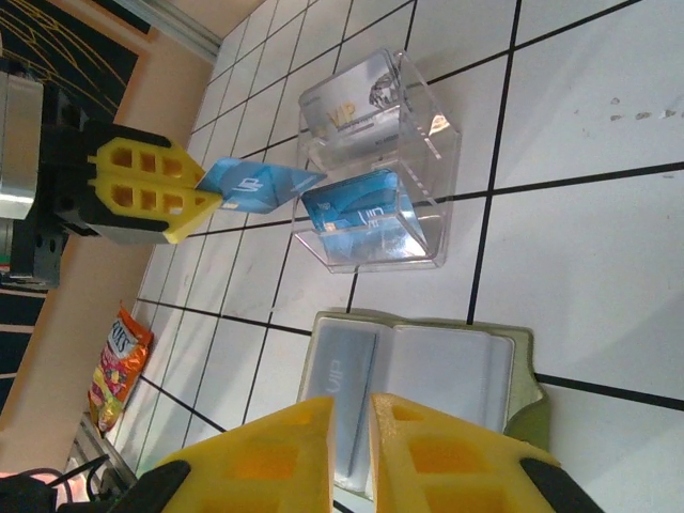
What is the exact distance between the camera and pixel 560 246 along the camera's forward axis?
207mm

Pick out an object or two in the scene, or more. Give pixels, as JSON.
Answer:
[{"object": "clear box", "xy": [374, 176]}]

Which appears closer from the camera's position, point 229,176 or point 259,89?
point 229,176

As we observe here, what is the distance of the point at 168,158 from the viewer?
0.710 feet

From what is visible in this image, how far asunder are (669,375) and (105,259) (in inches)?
30.32

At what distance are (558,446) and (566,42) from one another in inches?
8.54

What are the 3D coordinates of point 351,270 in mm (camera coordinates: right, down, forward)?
(7, 7, 316)

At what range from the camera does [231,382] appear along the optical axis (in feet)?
1.288

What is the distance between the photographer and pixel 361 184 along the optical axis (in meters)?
0.262

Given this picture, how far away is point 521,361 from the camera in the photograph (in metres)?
0.203

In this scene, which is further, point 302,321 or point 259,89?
point 259,89

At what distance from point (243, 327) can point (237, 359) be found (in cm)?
3.1

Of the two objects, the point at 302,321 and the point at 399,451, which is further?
the point at 302,321

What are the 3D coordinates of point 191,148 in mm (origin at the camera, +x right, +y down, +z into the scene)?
(-253, -191, 711)

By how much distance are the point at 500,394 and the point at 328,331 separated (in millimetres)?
126

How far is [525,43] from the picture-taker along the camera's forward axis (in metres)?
0.262

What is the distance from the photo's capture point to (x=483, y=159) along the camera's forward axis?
258 millimetres

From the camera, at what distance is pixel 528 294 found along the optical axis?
21.2 cm
